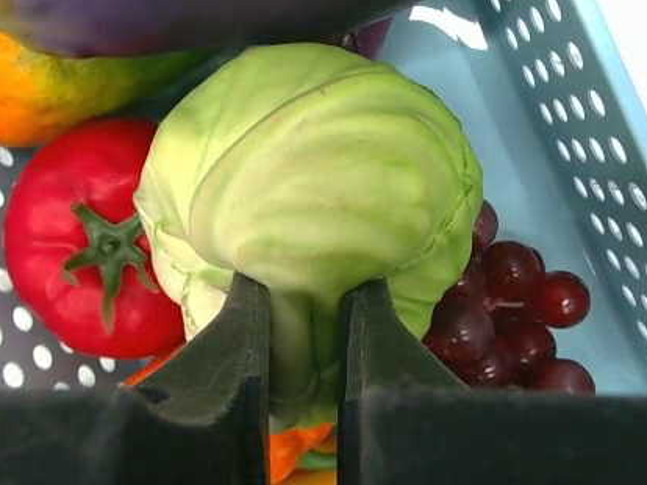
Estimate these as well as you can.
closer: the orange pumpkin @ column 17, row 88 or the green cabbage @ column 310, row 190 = The green cabbage.
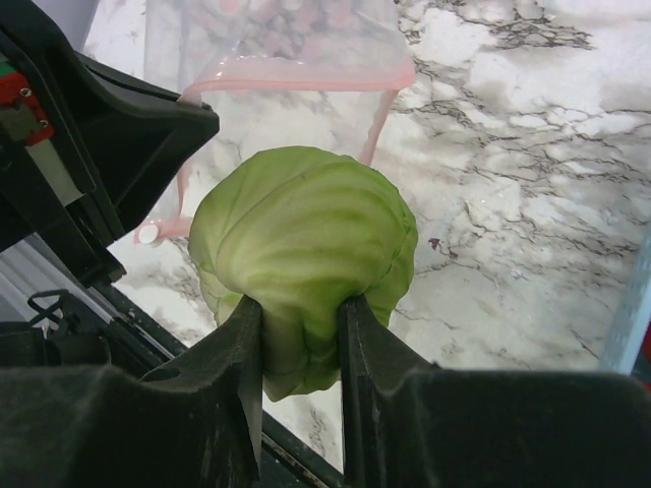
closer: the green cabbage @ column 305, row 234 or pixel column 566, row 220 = The green cabbage @ column 305, row 234.
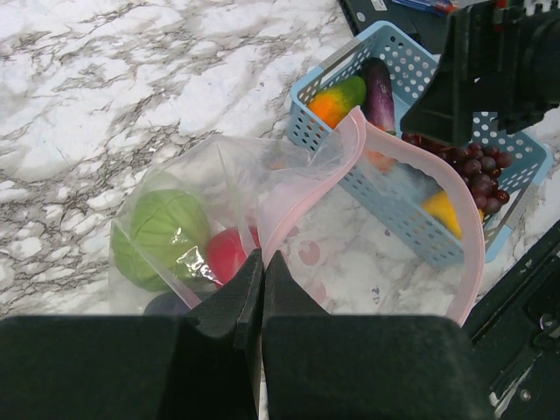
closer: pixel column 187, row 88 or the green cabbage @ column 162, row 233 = The green cabbage @ column 162, row 233.
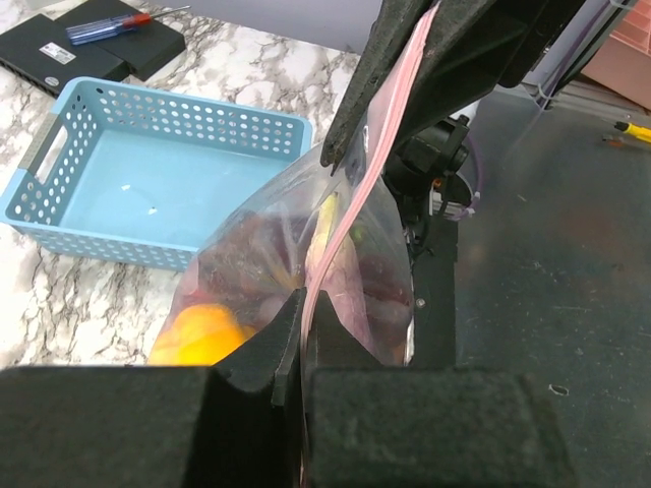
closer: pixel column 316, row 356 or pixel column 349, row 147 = Pixel column 316, row 356.
